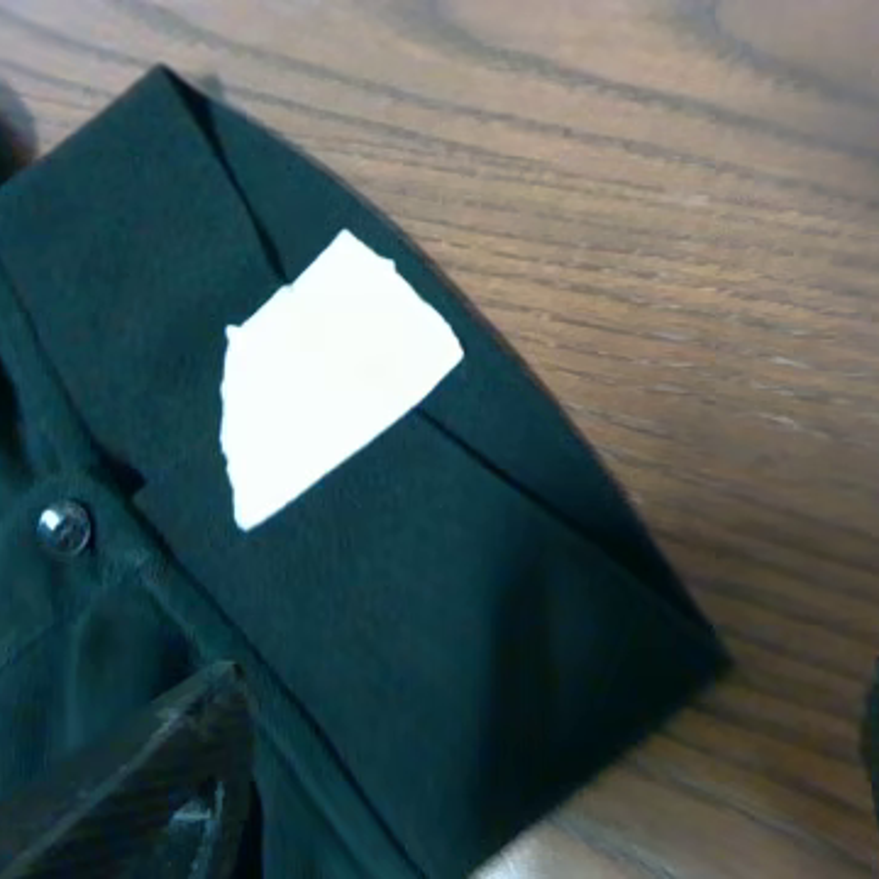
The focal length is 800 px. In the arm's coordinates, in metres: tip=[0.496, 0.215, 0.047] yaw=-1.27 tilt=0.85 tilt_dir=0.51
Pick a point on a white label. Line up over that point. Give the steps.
White label: at (345, 350)
Going straight down, the gripper lands at: (613, 740)
Offset right in the image ~ -0.055 m
Offset up in the image ~ 0.078 m
Image right, in the arm's axes = (cos(yaw), sin(yaw)) = (cos(-1.27), sin(-1.27)) = (0.296, -0.955)
Image up, in the arm's axes = (-sin(yaw), cos(yaw)) = (0.955, 0.296)
Move = offset right * image right + offset up * image up = -0.055 * (0.296, -0.955) + 0.078 * (0.955, 0.296) = (0.058, 0.076) m
New position = tip + move = (0.496, 0.215) + (0.058, 0.076) = (0.554, 0.291) m
Distance to move = sqrt(0.058**2 + 0.076**2) = 0.096 m
Lined up before the move (within 0.02 m)? 0.096 >= 0.02, so no
